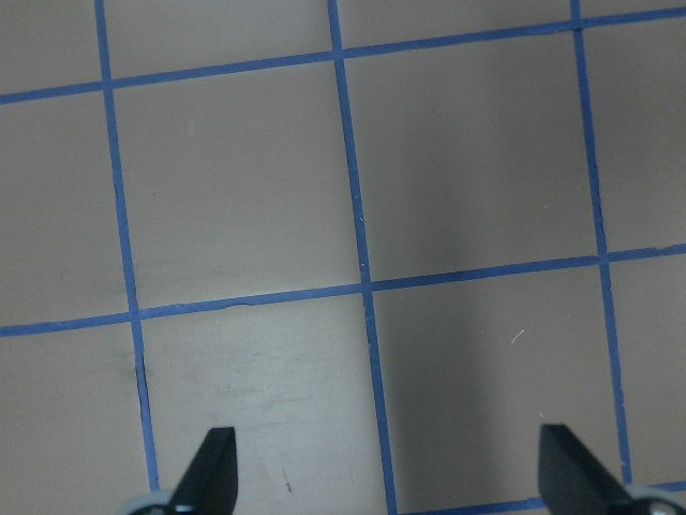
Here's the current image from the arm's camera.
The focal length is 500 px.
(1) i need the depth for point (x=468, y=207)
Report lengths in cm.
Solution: 50.2cm.
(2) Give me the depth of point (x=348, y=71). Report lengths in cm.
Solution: 50.3cm.
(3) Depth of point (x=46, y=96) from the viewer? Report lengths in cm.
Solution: 50.9cm.
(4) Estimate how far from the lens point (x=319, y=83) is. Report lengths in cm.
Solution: 50.4cm.
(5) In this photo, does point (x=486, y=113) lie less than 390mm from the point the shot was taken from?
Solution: No.
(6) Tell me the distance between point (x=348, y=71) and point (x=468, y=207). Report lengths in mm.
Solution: 184mm.
